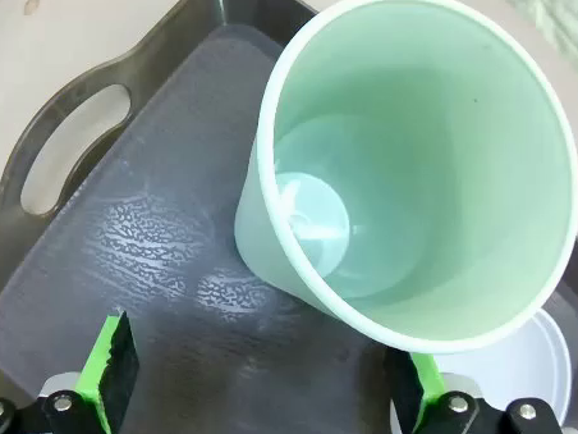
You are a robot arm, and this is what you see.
What's the extra depth of pixel (x=200, y=341) beyond the pale green cup near (x=416, y=172)? (in cm) Digits only.
=> 7
is the greyish white bowl near (x=541, y=370) further away than 41cm from cam
Answer yes or no.
=> no
If you measured straight from pixel (x=517, y=45) to the pale green cup near (x=416, y=172) with a ruler, what would you get? (in cm) Digits only.
=> 7
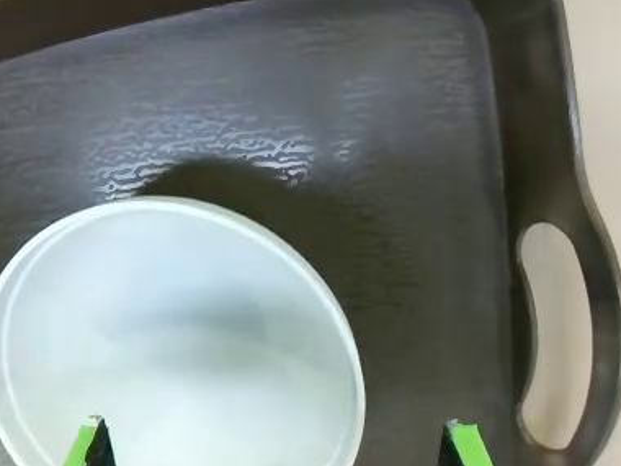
is pixel (x=494, y=165) further away than 13cm from cam
Answer yes or no.
=> yes
If you measured straight from the greyish white bowl near (x=172, y=375) to pixel (x=201, y=250) with a ruler, what would you get? (in cm) Digits only.
=> 5
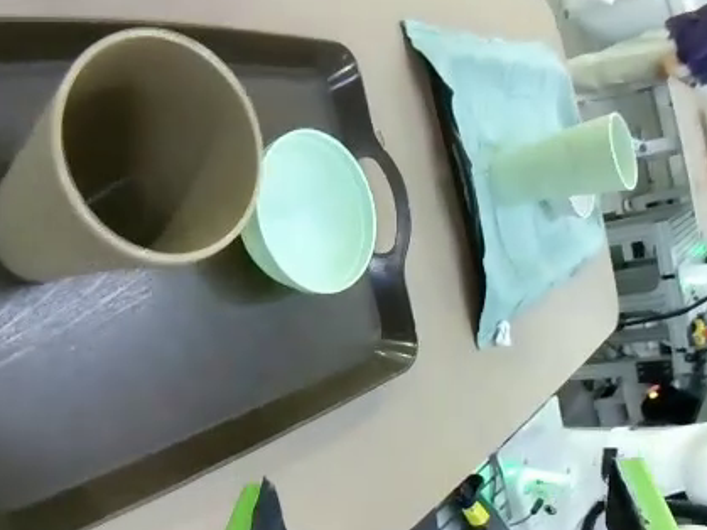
is the tan cup near (x=137, y=156) further away than 20cm from cam
Answer yes or no.
=> yes
If you measured straight from pixel (x=129, y=313) to the tan cup near (x=137, y=156) with a ruler, what would you get? (in cm) Digits only.
=> 11
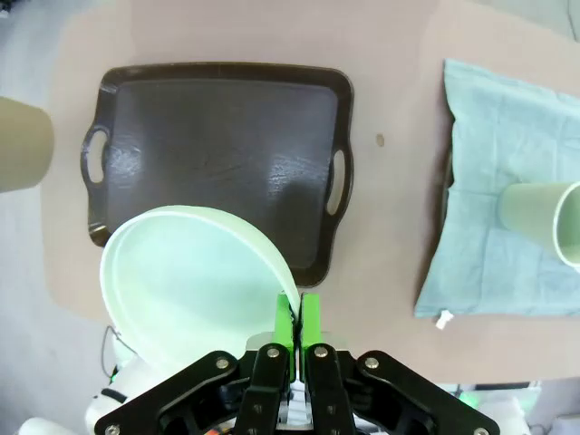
is the bowl near (x=185, y=282) further away than 10cm from cam
Answer yes or no.
=> yes
If you measured straight from the bowl near (x=185, y=282) to the tray near (x=217, y=154) with a ruler, what would you get? (in cm) Digits only.
=> 30
